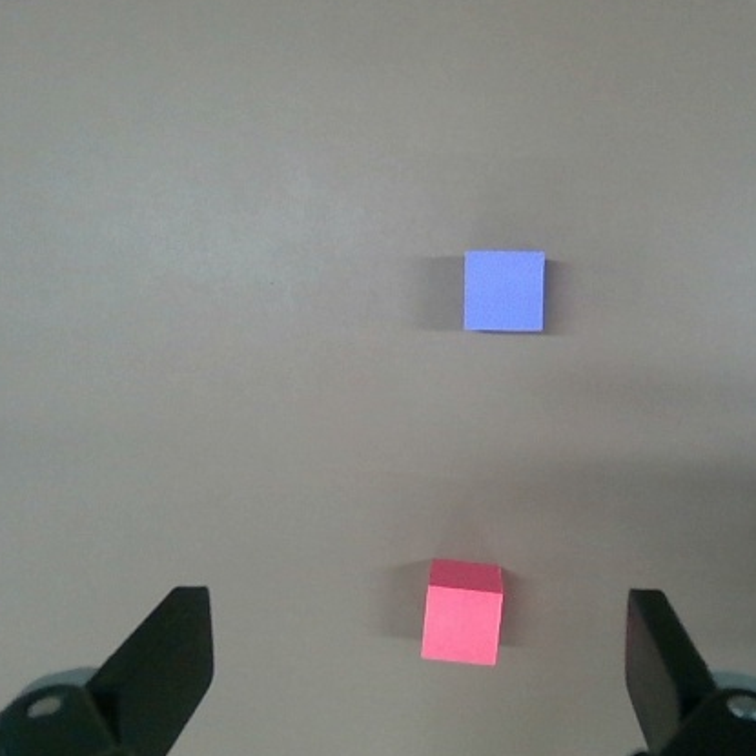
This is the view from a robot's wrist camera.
1. Which way, up or down in the image, would the purple-blue cube at (503, 292) have to slide to end up at the red-pink cube at (461, 611)?
Down
2. Will moving the gripper forward by 7.5 inches undershoot the red-pink cube at (461, 611) at the fingertips?
Yep
3. Which way along the left-right axis of the frame is the hand from the purple-blue cube at (503, 292)?
Left
